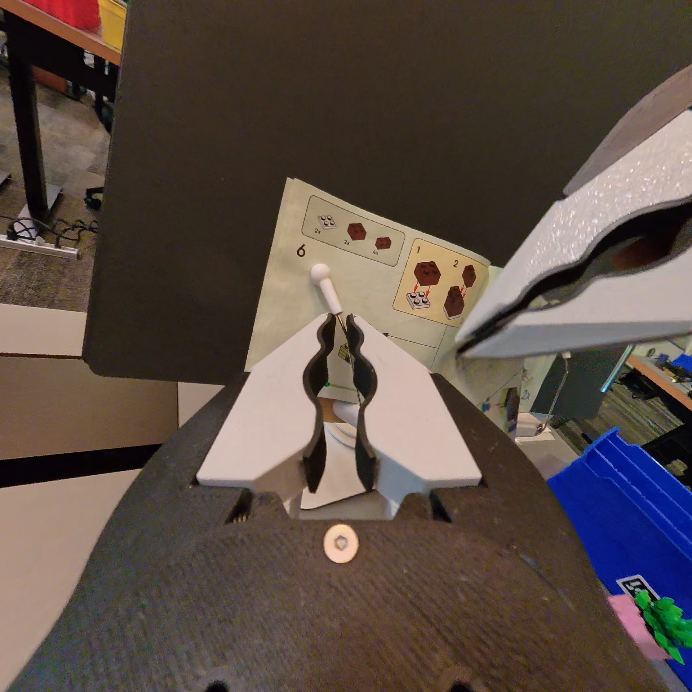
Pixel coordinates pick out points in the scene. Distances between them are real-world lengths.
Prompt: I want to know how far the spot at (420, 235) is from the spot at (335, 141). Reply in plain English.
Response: From the spot at (420, 235) to the spot at (335, 141) it is 0.060 m.

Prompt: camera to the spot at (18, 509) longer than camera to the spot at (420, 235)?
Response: yep

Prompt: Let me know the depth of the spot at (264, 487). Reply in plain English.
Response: From the lens, the spot at (264, 487) is about 0.063 m away.

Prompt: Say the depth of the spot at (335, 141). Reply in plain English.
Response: The distance from the camera to the spot at (335, 141) is 0.125 m.

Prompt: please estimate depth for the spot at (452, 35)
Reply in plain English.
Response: From the lens, the spot at (452, 35) is about 0.127 m away.

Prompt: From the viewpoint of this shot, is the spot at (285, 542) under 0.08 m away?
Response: yep

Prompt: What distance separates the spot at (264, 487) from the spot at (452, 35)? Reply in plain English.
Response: As the crow flies, the spot at (264, 487) to the spot at (452, 35) is 0.190 m.

